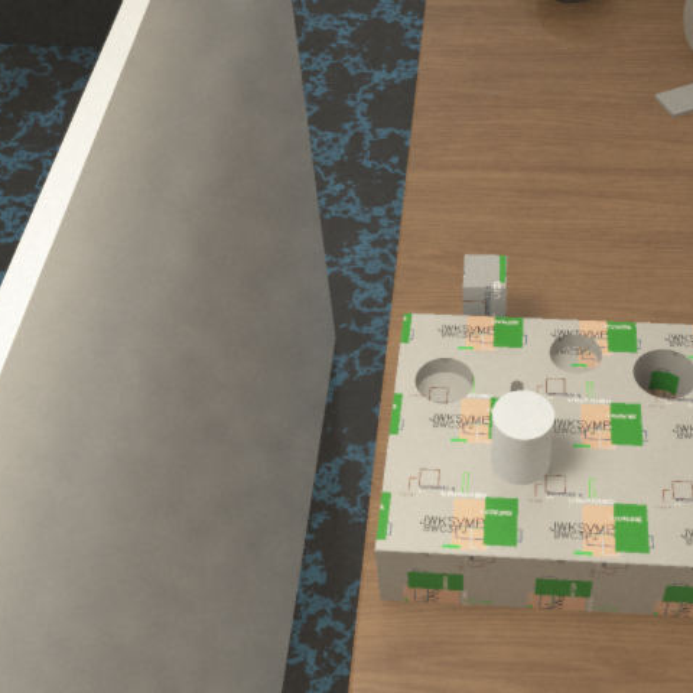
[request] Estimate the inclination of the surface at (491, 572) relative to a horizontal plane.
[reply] 90 degrees
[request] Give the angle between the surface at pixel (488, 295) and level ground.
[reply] 89 degrees
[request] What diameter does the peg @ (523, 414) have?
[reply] 0.03 m
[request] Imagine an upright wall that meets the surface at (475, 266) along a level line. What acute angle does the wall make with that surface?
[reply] 90 degrees
